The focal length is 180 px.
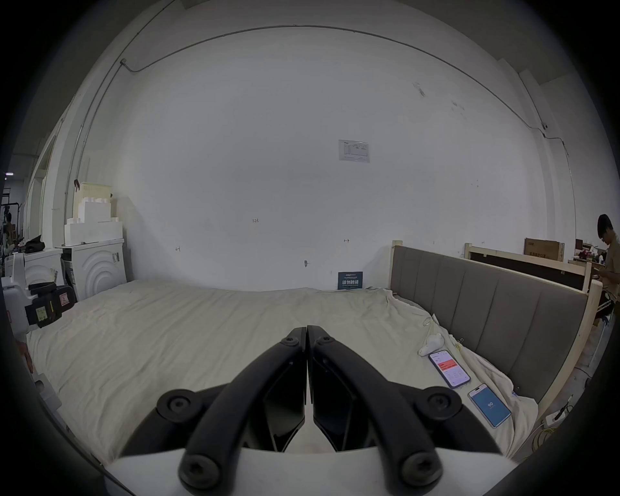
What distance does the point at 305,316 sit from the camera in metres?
0.809

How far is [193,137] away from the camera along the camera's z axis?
3.504 feet

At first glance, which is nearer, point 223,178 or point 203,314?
point 203,314

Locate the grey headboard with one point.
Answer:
(487, 301)

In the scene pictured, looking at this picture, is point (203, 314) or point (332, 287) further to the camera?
point (332, 287)

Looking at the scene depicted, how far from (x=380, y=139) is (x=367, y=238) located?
755mm

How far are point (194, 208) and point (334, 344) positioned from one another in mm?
1402

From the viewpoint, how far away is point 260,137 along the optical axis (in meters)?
1.107

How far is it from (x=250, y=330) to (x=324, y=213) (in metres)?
0.839

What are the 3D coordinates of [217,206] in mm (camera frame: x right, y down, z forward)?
(-648, -294, 1149)

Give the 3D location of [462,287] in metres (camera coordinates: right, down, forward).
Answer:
(0.553, 0.143, 0.506)

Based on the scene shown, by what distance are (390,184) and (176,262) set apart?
1.716m

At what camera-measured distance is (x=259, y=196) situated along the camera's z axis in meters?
1.159

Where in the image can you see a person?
[609,264]

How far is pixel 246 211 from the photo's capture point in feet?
3.824

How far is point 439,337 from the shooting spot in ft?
1.598

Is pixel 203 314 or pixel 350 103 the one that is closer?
pixel 203 314

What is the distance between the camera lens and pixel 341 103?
43.31 inches

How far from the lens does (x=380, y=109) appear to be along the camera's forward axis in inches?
43.99
